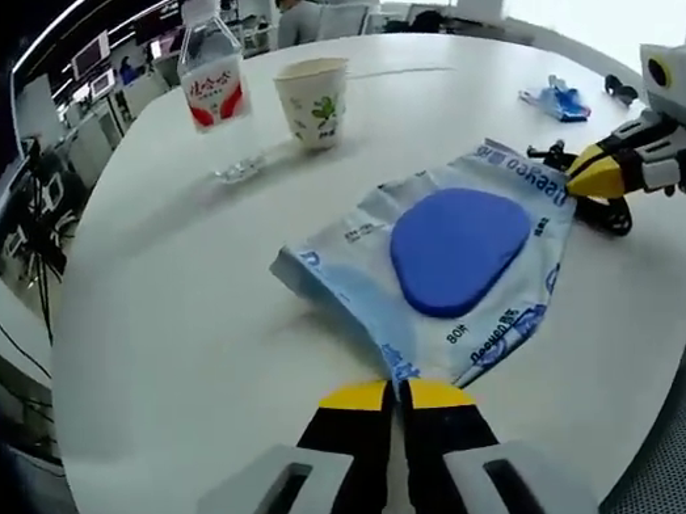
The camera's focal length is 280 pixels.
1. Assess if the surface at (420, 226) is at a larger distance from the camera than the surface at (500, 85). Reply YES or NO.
NO
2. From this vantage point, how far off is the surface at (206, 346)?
That's 150 mm.
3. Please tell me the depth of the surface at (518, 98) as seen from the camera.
It's 346 mm away.
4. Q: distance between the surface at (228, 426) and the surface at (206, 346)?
roughly 51 mm
